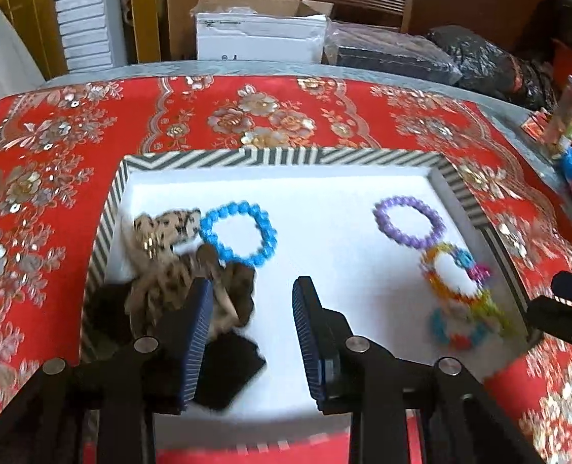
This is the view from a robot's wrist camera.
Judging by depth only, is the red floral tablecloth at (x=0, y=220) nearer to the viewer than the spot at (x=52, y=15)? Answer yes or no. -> yes
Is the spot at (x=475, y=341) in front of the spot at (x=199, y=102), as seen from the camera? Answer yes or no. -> yes
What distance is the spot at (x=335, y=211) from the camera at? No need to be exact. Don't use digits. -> twenty-eight centimetres
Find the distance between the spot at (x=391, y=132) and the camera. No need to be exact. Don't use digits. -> thirty-nine centimetres
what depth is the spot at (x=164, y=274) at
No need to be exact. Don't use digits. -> fourteen centimetres
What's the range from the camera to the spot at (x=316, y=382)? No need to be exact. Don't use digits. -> eight centimetres
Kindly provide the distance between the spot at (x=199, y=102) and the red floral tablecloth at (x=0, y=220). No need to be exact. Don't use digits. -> twenty-nine centimetres
